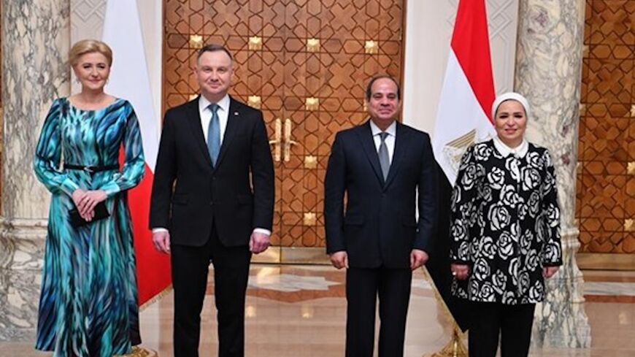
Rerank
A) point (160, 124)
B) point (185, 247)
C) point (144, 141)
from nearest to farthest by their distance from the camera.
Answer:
point (185, 247)
point (144, 141)
point (160, 124)

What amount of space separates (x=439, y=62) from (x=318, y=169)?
163 centimetres

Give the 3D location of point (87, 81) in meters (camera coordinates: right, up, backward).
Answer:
(-1.08, 0.45, -4.19)

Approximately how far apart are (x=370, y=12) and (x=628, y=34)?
2.70 m

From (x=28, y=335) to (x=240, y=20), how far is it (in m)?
4.20

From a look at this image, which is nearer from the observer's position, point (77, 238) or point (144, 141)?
point (77, 238)

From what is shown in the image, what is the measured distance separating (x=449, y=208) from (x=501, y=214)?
1.09 meters

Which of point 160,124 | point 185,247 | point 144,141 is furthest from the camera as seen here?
point 160,124

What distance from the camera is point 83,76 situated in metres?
4.18

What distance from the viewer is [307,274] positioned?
8.73 m

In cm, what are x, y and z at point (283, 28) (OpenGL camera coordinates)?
(-34, 150, -898)

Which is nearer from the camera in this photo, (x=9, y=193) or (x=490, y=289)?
(x=490, y=289)

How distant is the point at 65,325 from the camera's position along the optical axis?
14.1ft

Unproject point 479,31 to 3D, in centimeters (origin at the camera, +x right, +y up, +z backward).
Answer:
(99, 90, -550)

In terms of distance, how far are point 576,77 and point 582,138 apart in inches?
133

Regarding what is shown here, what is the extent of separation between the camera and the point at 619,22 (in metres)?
9.23

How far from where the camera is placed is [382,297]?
438 cm

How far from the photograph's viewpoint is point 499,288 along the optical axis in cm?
426

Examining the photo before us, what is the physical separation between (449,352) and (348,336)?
140cm

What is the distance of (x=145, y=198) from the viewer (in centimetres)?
527

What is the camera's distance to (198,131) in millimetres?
4203

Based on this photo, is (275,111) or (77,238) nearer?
(77,238)

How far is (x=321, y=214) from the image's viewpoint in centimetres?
927
